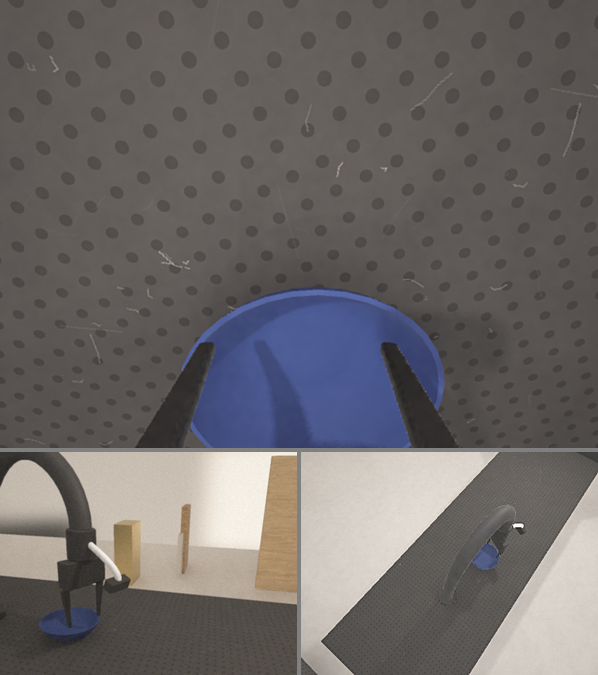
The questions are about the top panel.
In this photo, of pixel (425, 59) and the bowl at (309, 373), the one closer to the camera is pixel (425, 59).
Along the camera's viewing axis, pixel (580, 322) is 0.203 m out.
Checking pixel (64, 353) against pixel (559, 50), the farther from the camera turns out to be pixel (64, 353).
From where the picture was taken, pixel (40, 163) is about 0.156 m away.
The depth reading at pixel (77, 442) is 0.236 m.
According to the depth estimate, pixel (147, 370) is 0.210 m from the camera.
